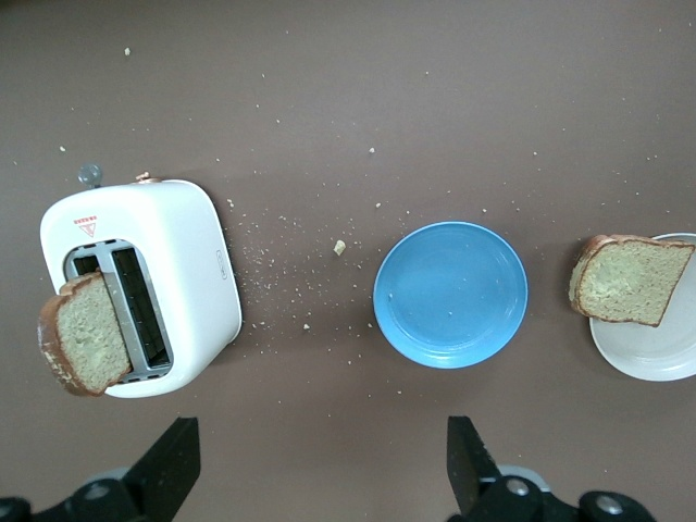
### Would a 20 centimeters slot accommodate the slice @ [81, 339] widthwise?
Yes.

